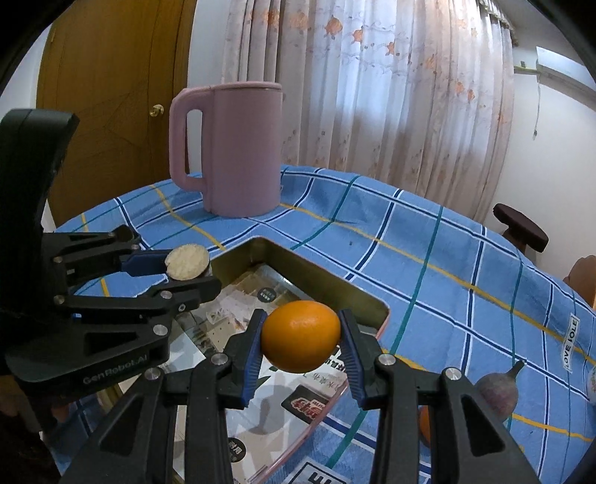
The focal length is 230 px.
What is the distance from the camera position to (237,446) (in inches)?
4.21

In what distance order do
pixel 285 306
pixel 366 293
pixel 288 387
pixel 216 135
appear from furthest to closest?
pixel 216 135, pixel 366 293, pixel 288 387, pixel 285 306

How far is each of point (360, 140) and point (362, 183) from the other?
33.75 inches

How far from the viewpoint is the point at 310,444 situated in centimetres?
11.4

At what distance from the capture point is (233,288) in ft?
0.738

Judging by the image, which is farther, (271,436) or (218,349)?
(218,349)

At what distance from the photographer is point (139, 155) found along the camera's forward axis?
73.4 cm

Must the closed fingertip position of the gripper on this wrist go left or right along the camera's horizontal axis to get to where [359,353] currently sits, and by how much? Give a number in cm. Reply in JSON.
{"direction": "right", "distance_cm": 2.1}

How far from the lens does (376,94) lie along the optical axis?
887 mm

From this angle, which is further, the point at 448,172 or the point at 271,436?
the point at 448,172

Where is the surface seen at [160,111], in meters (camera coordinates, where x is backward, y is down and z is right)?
(-0.683, -0.608, -0.588)

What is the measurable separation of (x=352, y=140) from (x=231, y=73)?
68.1 centimetres

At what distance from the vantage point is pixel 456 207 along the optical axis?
5.202ft

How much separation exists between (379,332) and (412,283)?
140mm

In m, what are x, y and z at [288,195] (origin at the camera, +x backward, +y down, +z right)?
(-0.415, -0.113, -0.023)

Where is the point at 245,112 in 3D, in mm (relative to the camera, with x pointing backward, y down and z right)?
(-265, -199, -76)

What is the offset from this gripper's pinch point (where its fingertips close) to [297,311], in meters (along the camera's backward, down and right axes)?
(0.028, -0.012, -0.002)

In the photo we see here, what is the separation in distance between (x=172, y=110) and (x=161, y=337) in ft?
1.000

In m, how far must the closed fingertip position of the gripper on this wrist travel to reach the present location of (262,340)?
0.036

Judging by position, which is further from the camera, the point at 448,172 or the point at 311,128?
the point at 448,172

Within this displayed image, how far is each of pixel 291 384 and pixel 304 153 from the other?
0.996 m

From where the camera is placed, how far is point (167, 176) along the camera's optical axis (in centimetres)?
86.7

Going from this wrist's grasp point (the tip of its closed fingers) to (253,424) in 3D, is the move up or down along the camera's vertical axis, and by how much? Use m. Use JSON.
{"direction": "down", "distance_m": 0.078}

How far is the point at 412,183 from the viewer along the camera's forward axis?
1.184 metres

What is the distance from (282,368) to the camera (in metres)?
0.095

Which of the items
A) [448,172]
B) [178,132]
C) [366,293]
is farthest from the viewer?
[448,172]

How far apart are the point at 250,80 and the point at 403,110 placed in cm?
82.4
